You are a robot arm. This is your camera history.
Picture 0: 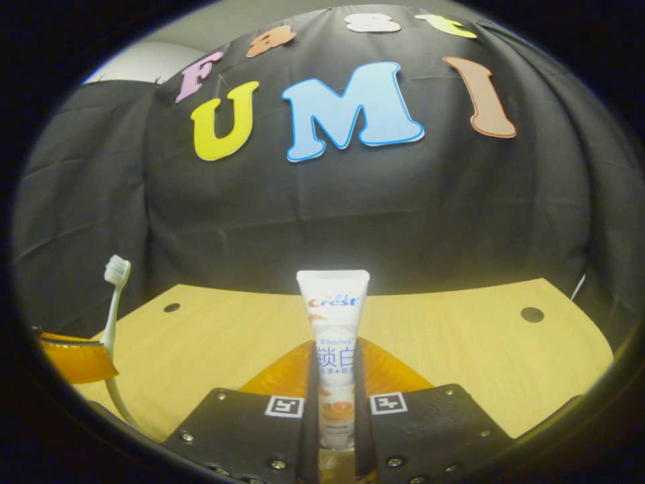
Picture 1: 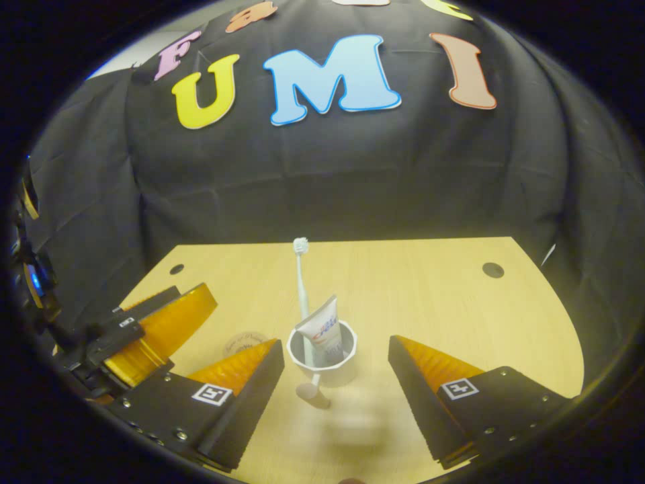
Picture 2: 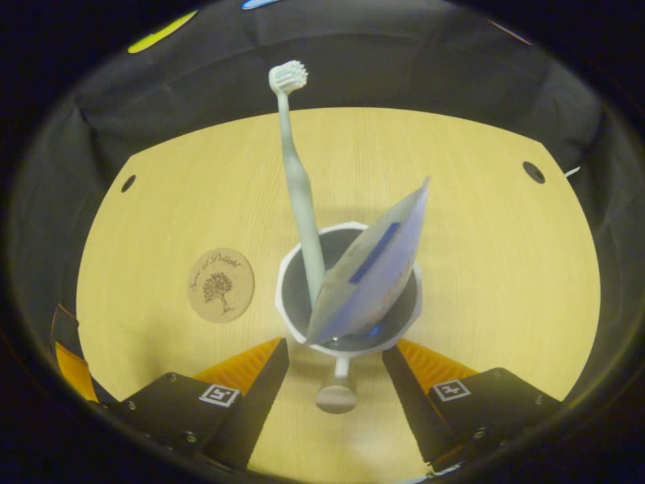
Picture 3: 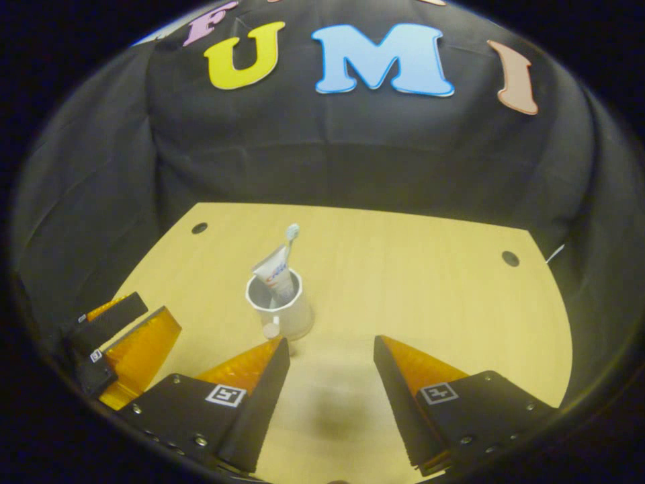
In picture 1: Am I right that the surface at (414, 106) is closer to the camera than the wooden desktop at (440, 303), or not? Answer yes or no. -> no
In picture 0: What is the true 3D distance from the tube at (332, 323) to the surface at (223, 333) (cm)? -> 34cm
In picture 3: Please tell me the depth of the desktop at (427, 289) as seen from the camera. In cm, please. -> 37cm
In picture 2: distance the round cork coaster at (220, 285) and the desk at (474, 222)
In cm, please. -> 30cm
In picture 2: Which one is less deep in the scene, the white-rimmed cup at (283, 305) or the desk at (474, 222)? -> the white-rimmed cup
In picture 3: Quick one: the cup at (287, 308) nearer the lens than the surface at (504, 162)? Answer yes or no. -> yes
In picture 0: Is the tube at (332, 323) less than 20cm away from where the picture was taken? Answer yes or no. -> yes
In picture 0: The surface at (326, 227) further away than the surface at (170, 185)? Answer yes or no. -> no
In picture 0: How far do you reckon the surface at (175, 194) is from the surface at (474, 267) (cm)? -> 105cm
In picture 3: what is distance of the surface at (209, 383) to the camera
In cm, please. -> 7cm
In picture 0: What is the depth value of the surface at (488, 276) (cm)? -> 44cm
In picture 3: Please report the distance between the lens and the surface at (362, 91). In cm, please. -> 43cm
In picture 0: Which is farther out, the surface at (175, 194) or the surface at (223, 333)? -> the surface at (175, 194)
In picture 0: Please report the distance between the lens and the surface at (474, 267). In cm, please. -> 45cm
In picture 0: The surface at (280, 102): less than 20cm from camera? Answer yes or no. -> no
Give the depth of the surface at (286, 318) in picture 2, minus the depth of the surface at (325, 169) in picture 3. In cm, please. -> -51cm
